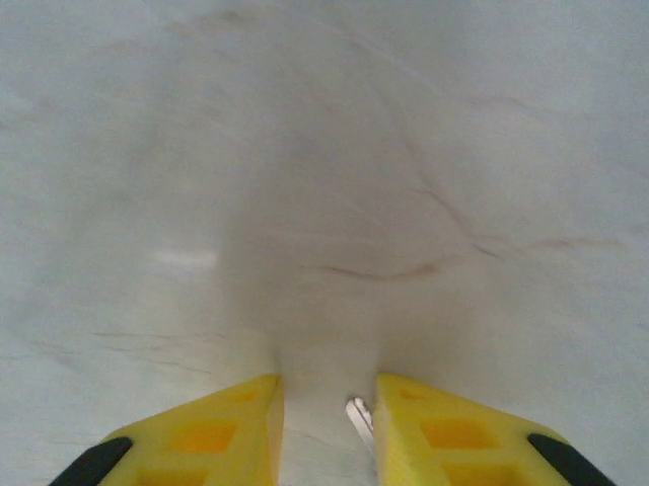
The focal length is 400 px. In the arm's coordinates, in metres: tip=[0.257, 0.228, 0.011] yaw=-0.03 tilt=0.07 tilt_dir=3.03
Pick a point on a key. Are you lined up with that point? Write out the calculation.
Key: pixel (357, 416)
Spot straight below the gripper: (326, 389)
Gap right in the picture ≈ 0.007 m
Gap up in the picture ≈ -0.010 m
Picture right, in the arm's axes = (cos(yaw), sin(yaw)) = (cos(-0.03), sin(-0.03)) = (1.000, -0.030)
Picture up, in the arm's axes = (-sin(yaw), cos(yaw)) = (0.030, 1.000)
Move = gap right × picture right + gap up × picture up = 0.007 × (1.000, -0.030) + (-0.010) × (0.030, 1.000) = (0.007, -0.010) m
Target = tip + move = (0.257, 0.228) + (0.007, -0.010) = (0.264, 0.218) m
Length of the move = √(0.007² + (-0.010)²) = 0.012 m
Lined up (within 0.02 m)? 0.012 < 0.02, so yes
